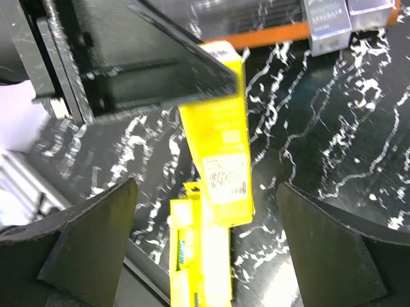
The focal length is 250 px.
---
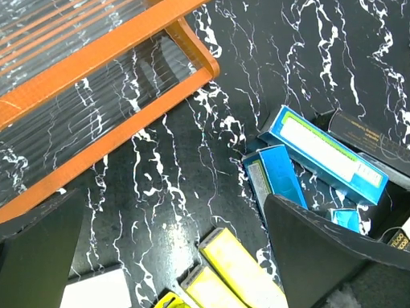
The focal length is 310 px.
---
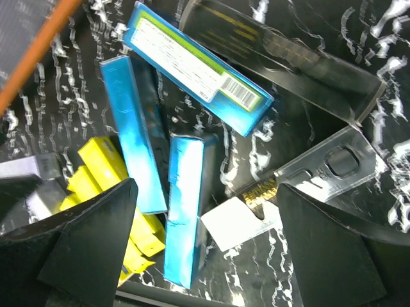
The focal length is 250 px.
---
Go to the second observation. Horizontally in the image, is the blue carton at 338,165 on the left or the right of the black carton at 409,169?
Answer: left
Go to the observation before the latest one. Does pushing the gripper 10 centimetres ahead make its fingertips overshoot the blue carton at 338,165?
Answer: no
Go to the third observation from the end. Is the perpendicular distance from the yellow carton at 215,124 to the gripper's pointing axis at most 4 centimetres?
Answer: yes
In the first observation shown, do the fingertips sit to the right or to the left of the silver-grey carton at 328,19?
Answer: left
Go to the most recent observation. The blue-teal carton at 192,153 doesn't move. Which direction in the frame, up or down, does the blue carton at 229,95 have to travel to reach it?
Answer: down
